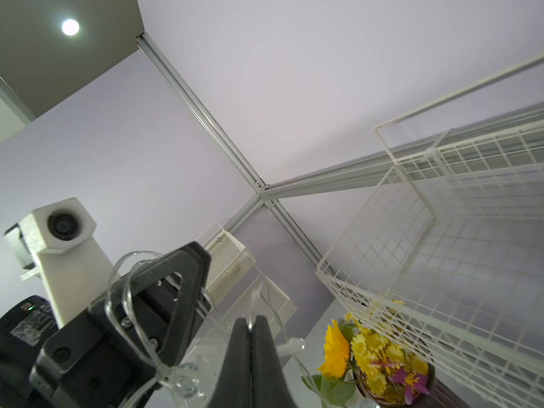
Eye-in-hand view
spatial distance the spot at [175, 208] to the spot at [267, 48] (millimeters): 471
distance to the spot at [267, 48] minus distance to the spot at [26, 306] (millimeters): 154
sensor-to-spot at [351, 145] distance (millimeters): 342
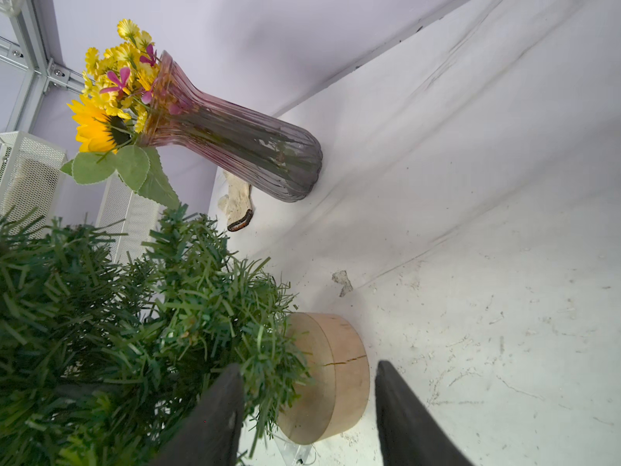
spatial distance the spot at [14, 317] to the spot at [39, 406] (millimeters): 45
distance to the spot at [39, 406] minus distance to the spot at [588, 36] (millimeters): -52
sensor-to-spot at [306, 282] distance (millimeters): 351
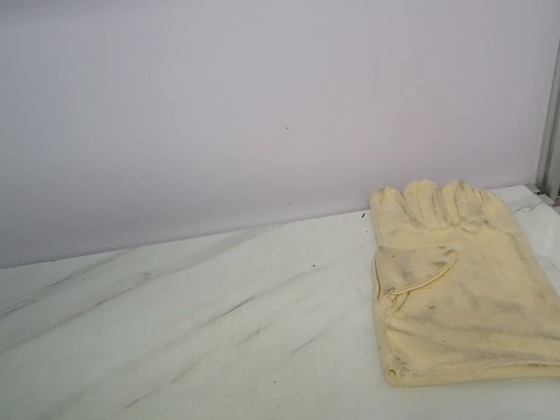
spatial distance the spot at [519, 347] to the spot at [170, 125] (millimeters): 353
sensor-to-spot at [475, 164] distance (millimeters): 422
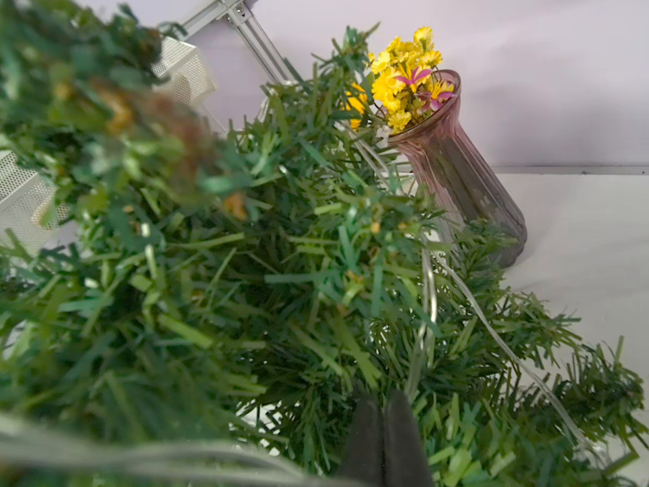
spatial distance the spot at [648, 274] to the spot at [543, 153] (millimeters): 222
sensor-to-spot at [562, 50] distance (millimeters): 348
